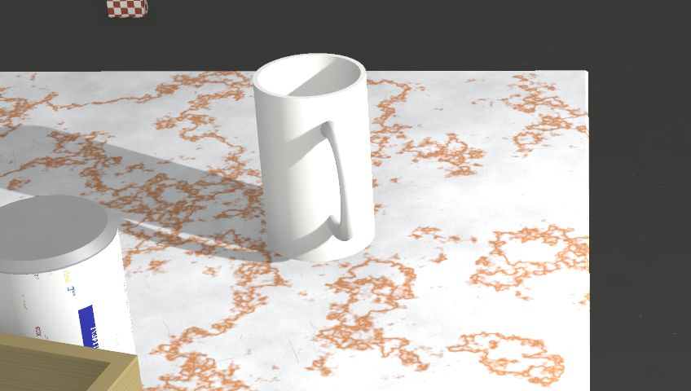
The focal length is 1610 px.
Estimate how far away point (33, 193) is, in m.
1.055
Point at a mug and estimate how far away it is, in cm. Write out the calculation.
Pixel: (314, 155)
Edges: (307, 54), (326, 261)
Span in the image = √((326 − 307)² + (261 − 54)²) = 208 px
Real span ≈ 12.4 cm
Distance from the camera = focal length × real span / span in the image = 1610 × 12.4 / 208 = 96.0 cm
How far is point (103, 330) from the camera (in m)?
0.777
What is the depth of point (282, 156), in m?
0.927
